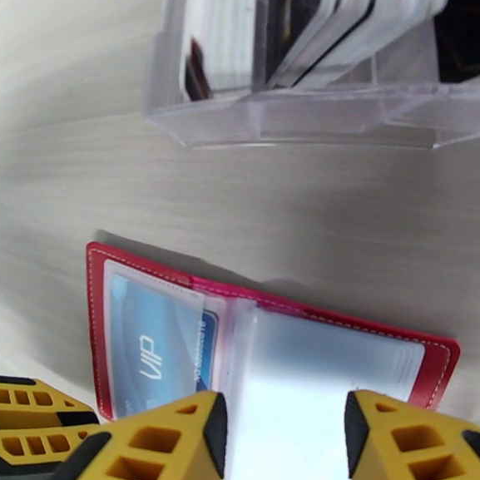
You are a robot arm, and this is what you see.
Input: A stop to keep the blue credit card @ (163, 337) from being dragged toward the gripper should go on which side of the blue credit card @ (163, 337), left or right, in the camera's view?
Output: right
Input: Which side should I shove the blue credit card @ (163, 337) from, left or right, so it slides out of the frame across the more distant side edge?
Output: left
